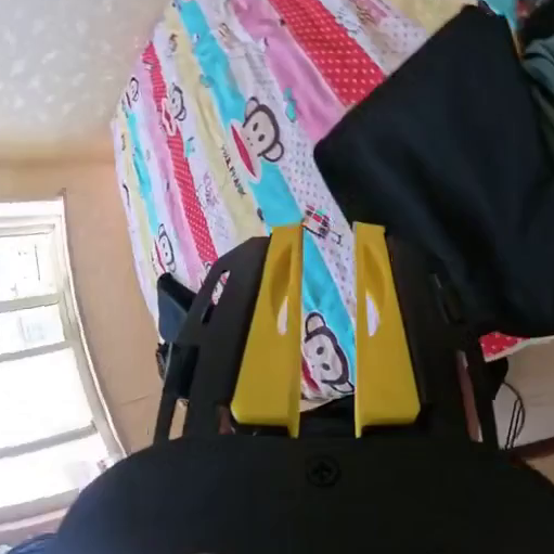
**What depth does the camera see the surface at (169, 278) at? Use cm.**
about 132.1 cm

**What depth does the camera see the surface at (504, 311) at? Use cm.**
about 28.5 cm

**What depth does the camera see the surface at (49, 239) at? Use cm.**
about 201.3 cm

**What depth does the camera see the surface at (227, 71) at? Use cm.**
about 86.3 cm

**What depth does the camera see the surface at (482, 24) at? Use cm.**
about 18.6 cm

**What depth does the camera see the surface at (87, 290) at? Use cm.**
about 185.0 cm

